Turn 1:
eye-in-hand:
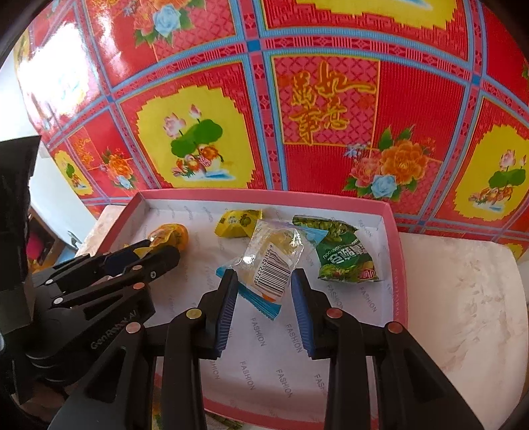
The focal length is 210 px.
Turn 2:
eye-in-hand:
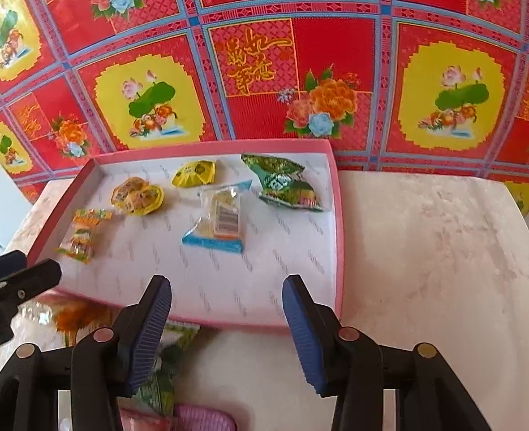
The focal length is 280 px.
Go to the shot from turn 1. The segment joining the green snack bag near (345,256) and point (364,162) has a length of 7.1 cm.
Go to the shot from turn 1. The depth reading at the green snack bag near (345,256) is 13.0 cm.
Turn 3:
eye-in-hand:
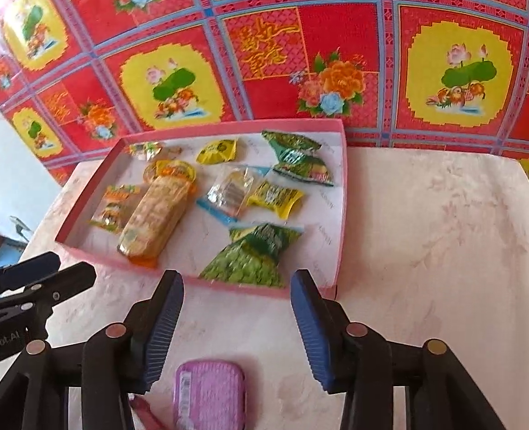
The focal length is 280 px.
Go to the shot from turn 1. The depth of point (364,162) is 13.8 cm.
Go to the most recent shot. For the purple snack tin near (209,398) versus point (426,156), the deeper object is point (426,156).
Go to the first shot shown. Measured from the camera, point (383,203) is 15.3 cm away.
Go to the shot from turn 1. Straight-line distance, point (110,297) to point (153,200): 17.4 cm.
